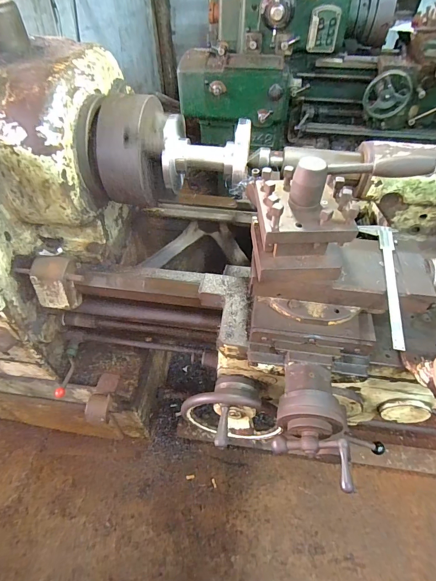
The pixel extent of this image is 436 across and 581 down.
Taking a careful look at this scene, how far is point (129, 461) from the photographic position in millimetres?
1331

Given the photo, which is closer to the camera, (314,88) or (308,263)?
(308,263)

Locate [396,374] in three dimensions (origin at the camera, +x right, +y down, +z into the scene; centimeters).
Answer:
(34.0, 15.9, 62.4)

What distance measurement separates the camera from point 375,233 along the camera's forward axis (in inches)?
25.73

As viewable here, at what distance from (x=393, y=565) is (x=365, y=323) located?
3.584ft

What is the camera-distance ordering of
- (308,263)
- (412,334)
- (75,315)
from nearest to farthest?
(308,263), (412,334), (75,315)

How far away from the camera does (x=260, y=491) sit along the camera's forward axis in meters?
1.264

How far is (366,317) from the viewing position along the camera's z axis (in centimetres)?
60.6

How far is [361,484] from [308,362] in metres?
1.028

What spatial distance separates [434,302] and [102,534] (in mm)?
1325

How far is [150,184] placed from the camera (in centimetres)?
70.6

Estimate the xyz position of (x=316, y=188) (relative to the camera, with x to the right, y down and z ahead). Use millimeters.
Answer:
(149, -155, 498)

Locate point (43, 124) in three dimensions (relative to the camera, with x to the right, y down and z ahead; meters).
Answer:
(-0.306, -0.291, 0.575)

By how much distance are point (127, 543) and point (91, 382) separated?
619mm

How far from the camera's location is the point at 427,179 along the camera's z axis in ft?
2.116

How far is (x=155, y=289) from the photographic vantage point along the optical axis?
31.12 inches

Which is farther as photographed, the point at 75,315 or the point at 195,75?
the point at 195,75

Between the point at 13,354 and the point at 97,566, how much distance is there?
32.77 inches

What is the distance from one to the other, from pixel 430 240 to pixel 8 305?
3.228ft

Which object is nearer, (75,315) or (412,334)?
(412,334)

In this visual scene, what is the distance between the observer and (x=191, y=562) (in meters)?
1.146

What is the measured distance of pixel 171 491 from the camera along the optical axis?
4.193 ft

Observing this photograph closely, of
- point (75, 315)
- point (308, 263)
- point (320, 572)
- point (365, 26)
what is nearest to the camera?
point (308, 263)
